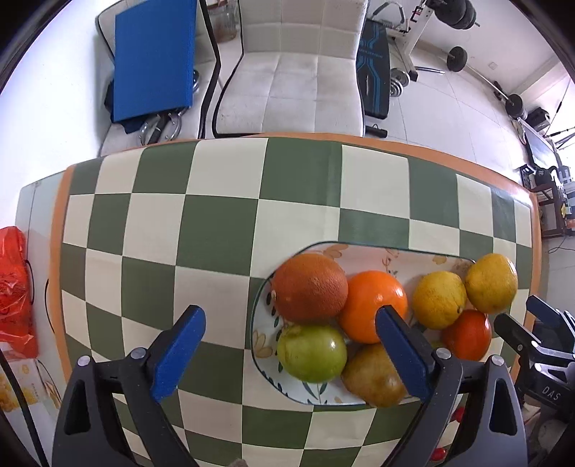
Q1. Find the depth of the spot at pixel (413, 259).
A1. roughly 18.4cm

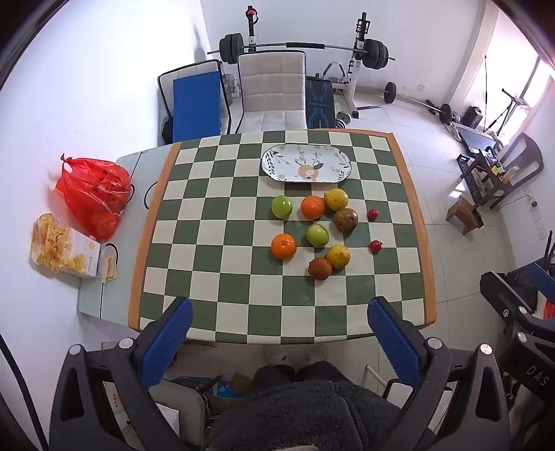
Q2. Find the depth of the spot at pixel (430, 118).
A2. roughly 187.5cm

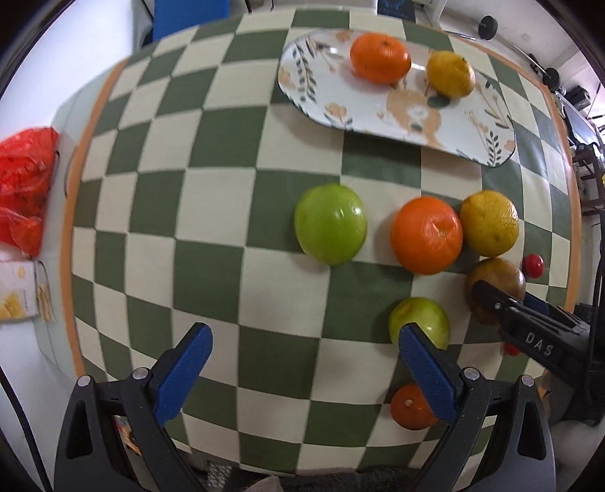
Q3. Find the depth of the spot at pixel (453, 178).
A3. roughly 19.2cm

